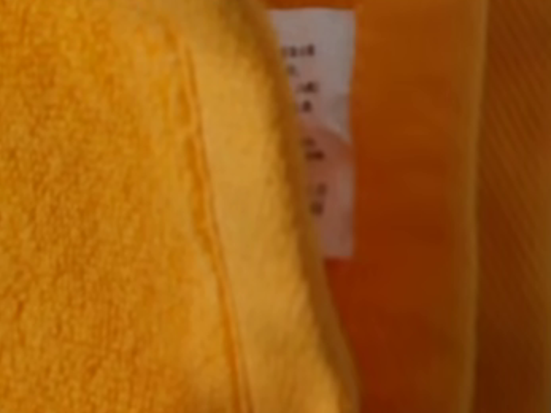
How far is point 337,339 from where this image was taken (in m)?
0.10

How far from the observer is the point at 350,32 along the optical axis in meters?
0.11

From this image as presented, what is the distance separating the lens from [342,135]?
0.373 feet

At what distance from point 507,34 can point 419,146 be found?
0.02 meters

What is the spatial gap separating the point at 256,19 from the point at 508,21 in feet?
0.12

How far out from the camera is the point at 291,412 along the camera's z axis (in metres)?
0.10

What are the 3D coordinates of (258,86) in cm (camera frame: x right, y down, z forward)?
(-0.2, -1.1, 9.1)

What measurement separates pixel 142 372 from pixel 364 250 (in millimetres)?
38

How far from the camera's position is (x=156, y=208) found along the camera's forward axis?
12.5 centimetres

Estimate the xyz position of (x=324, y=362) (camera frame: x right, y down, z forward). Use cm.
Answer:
(0.5, 1.6, 10.0)

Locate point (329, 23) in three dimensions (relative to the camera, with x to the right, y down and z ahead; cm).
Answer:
(0.6, -2.2, 11.4)

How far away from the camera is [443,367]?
111 millimetres

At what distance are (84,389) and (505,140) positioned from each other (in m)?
0.07

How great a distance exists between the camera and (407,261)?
0.11 meters

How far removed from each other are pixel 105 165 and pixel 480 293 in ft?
0.17

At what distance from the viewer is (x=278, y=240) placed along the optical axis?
0.10 m

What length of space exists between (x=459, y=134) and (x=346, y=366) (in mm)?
29

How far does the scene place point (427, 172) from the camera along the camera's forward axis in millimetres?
110
